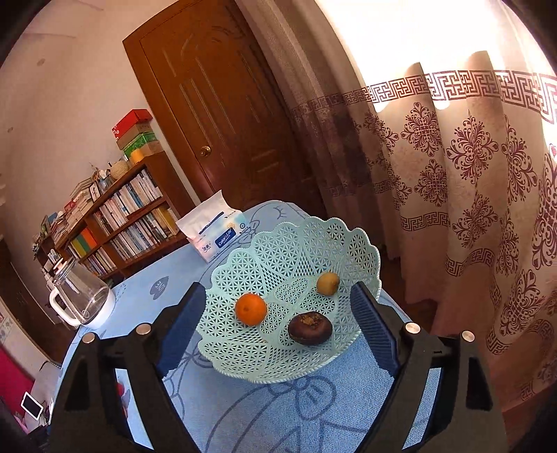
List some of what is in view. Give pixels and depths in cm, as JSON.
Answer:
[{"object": "basket", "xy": [348, 244], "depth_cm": 24.5}]

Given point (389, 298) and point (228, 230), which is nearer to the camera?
point (389, 298)

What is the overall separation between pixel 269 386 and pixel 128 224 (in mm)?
1490

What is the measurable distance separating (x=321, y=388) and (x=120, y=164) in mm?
1472

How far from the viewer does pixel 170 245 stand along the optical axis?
1.306m

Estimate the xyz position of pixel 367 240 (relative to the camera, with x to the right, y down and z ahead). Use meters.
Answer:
(0.096, 0.012, 0.210)

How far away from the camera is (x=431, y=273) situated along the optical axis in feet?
2.072

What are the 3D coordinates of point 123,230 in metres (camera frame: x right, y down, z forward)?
(-1.138, 0.016, 1.296)

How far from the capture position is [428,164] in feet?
1.522

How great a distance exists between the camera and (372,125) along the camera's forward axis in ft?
2.321

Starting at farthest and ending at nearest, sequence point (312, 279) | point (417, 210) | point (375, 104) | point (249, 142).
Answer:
point (249, 142), point (417, 210), point (375, 104), point (312, 279)

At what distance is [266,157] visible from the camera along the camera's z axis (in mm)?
1292

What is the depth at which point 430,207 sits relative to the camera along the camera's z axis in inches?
20.61

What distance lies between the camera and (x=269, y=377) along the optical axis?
14.9 centimetres

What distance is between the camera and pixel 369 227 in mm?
1003

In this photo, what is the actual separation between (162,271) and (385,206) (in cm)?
89.9

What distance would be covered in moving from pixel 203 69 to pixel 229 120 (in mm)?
404

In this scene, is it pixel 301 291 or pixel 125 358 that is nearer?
pixel 125 358
